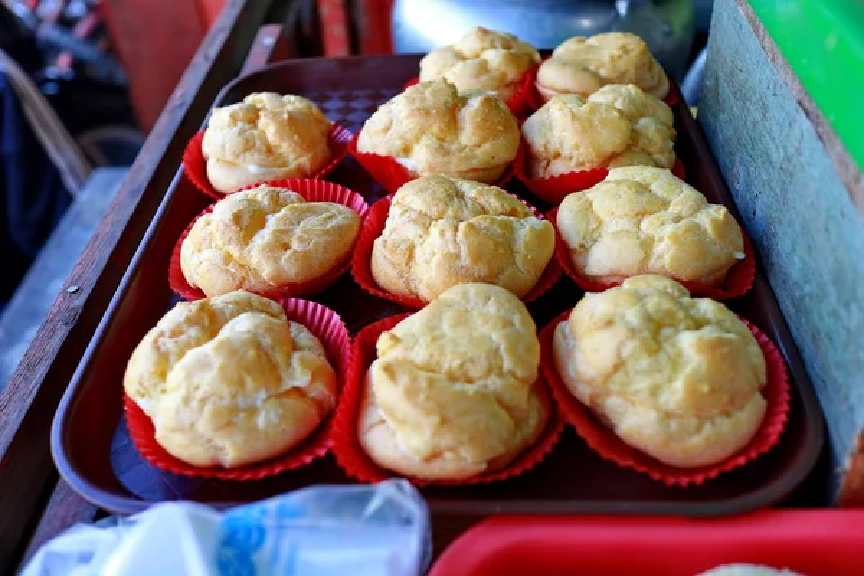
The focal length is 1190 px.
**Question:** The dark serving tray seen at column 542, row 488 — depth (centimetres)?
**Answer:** ~43.8 centimetres

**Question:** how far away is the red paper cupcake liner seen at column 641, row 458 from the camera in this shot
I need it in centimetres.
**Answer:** ~43.7 centimetres

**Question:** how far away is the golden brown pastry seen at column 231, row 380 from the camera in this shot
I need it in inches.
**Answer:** ~17.1 inches

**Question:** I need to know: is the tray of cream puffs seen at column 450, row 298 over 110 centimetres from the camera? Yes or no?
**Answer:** No

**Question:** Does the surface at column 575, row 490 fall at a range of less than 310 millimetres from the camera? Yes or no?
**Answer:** No

